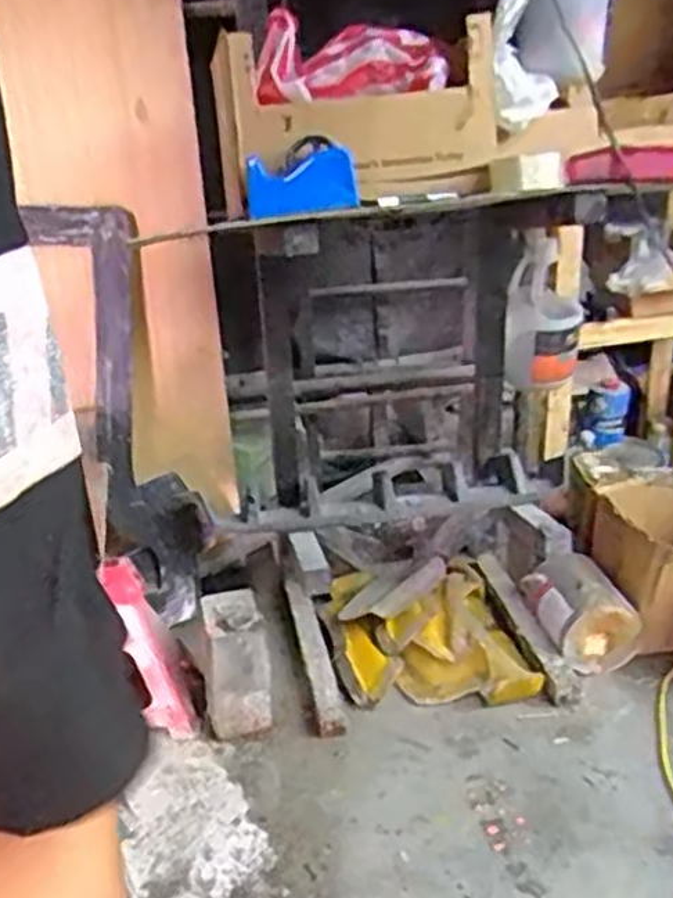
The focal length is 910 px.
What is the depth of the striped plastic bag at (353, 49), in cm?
152.8
